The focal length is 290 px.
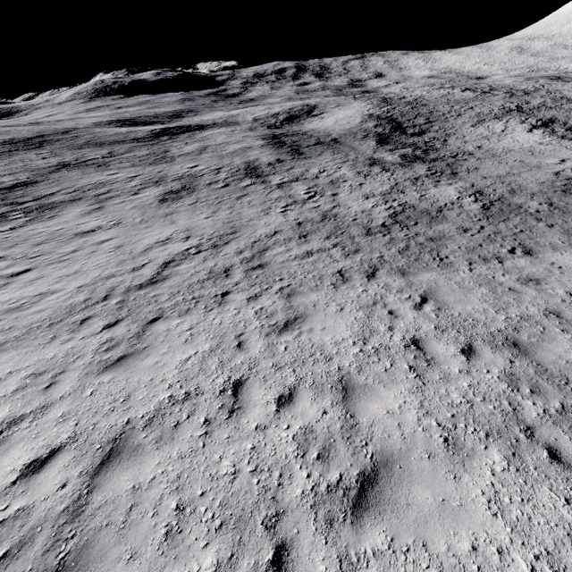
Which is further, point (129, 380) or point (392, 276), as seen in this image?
point (392, 276)

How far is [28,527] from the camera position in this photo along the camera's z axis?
12.4 ft

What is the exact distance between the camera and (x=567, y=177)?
2136 centimetres

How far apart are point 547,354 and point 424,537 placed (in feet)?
16.4

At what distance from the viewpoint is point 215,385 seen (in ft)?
19.1

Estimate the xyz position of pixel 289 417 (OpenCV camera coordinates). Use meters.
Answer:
(0.05, 2.31, 5.01)

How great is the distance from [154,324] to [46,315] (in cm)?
391

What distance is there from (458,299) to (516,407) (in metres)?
3.87

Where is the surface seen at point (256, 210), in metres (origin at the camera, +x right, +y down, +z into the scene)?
(-1.80, -4.68, 17.73)

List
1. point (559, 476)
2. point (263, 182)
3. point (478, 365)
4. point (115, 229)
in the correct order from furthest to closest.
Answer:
point (263, 182), point (115, 229), point (478, 365), point (559, 476)

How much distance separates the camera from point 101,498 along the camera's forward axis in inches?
159

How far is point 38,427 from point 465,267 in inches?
491

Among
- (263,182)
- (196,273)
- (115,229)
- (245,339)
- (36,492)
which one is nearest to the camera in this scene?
(36,492)

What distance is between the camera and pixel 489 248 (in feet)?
38.3

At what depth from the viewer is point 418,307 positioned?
314 inches

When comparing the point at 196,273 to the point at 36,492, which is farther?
the point at 196,273

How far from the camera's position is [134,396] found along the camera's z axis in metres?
5.70

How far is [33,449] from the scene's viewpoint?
4828 millimetres

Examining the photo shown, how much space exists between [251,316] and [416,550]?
5.80 m

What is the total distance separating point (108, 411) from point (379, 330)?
238 inches

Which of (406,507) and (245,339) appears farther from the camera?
(245,339)

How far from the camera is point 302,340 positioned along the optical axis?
22.8ft

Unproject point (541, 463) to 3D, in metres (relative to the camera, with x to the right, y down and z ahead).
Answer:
(3.62, 2.52, 4.06)
